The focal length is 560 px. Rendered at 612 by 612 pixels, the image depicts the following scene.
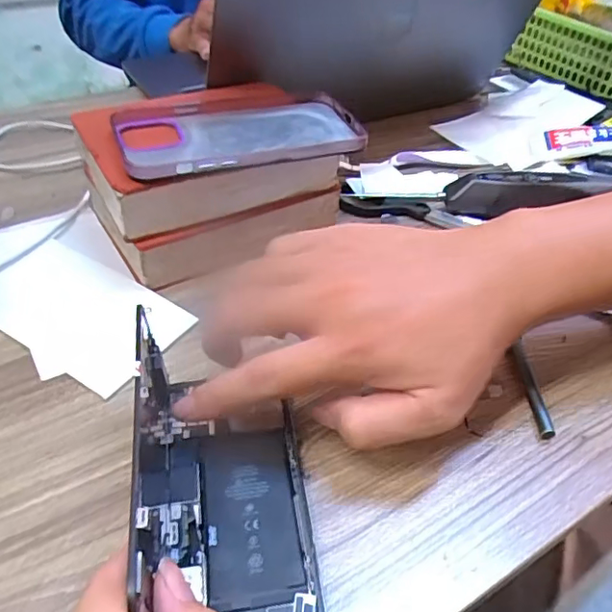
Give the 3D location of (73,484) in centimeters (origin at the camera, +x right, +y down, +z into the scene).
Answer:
(-11.6, 8.9, 28.1)

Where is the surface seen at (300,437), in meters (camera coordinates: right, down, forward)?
(-0.003, 0.071, 0.304)

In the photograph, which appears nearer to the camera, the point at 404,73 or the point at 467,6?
the point at 467,6

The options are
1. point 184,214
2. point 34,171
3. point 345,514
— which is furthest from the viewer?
point 34,171

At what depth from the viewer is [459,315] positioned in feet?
0.85

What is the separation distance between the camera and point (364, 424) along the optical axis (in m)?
0.26

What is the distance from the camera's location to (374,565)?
258mm

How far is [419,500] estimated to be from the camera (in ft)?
0.93

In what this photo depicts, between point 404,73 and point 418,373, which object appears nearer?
point 418,373

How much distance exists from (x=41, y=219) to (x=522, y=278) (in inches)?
13.87

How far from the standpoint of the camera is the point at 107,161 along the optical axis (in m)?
0.35

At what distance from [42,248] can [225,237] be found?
139 mm

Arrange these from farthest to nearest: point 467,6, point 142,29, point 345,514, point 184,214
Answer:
point 142,29 > point 467,6 > point 184,214 > point 345,514

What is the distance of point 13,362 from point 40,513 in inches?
4.10

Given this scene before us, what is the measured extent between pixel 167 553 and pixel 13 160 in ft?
1.34

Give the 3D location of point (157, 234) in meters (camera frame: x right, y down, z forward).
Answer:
(-0.097, -0.047, 0.365)

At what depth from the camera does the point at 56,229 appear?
42.2cm

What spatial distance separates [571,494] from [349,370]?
13.8cm

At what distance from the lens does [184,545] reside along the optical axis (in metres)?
0.25

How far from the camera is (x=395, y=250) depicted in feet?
0.92

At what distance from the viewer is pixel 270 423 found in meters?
0.30

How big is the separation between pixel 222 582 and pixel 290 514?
0.139 ft

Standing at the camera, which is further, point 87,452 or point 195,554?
point 87,452
